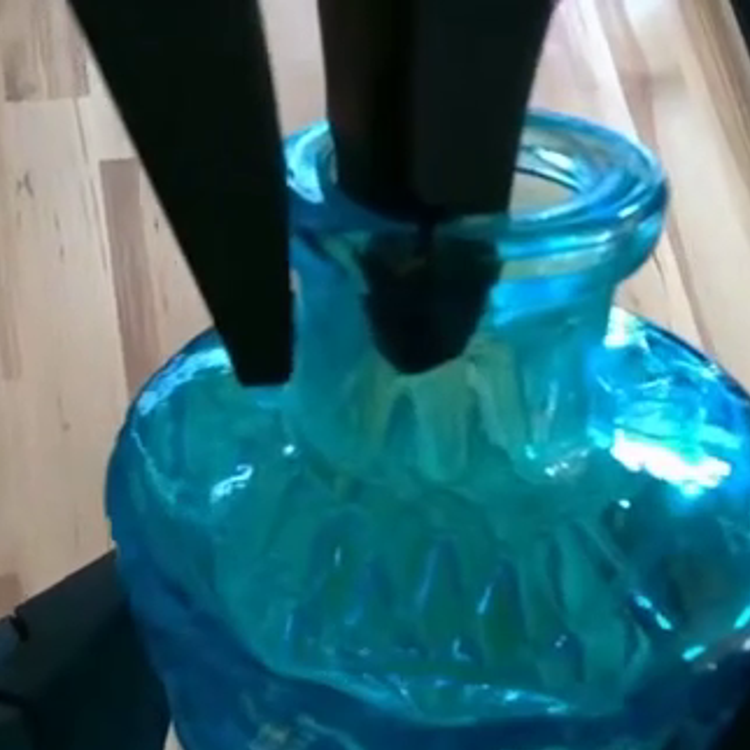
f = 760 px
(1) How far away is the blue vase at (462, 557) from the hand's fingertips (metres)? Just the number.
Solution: 0.048
